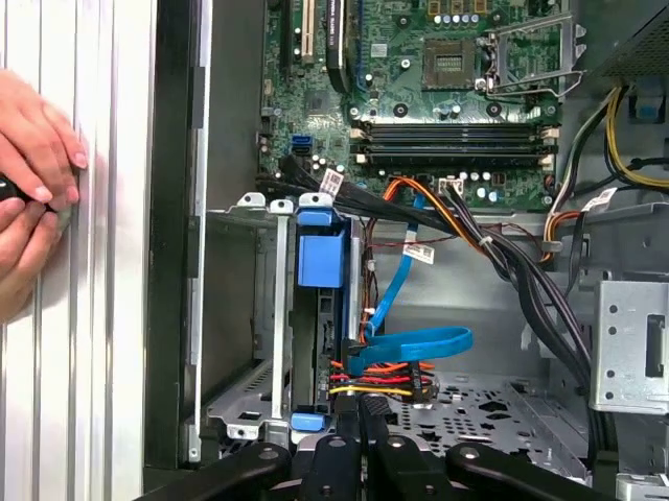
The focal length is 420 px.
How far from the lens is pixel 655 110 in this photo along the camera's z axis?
328mm

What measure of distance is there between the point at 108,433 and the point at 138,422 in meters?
0.035

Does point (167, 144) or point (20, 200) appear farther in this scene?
point (20, 200)

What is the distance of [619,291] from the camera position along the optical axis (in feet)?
0.621

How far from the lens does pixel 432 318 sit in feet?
1.185

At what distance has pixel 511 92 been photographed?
0.330 m

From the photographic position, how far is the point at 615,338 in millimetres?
190

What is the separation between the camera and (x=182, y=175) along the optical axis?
0.677 ft

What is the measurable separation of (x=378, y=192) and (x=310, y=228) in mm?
146

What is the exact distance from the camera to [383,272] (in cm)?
36.4

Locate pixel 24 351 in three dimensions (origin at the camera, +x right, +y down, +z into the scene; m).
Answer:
(-0.314, 0.098, 0.418)

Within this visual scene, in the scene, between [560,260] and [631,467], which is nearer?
[631,467]

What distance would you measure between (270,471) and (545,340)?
0.612ft

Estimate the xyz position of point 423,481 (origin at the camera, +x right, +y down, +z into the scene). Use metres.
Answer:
(0.021, 0.052, 0.095)

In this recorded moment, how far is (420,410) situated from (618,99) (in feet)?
0.905

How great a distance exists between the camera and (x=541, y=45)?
1.082 ft

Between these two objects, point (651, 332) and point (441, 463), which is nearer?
point (441, 463)

